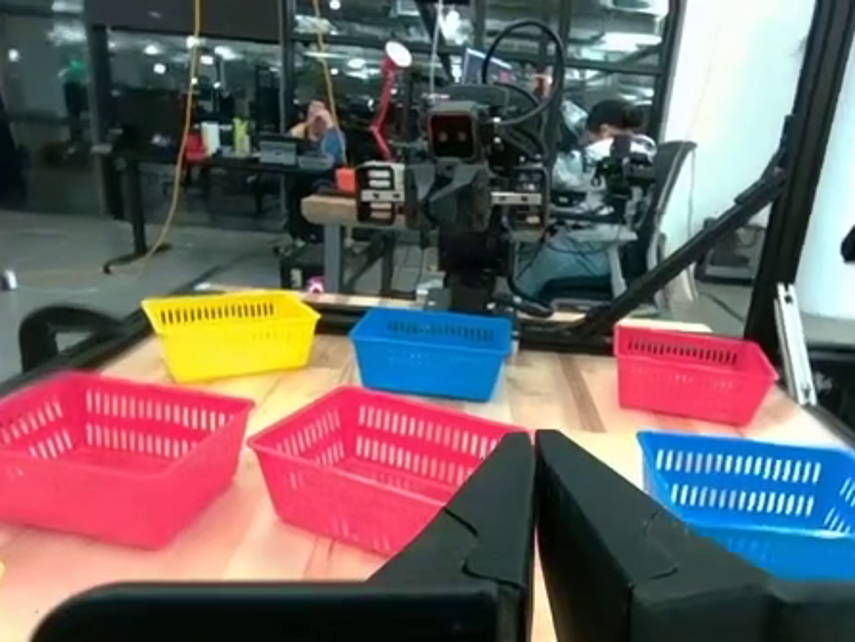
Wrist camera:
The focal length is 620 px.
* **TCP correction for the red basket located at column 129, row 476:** 20.2 centimeters left, 12.6 centimeters down
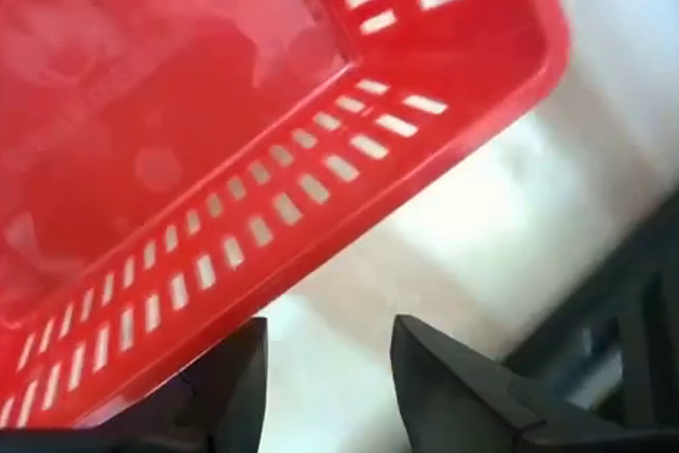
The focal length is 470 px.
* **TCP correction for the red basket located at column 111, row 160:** 5.8 centimeters left, 3.6 centimeters up
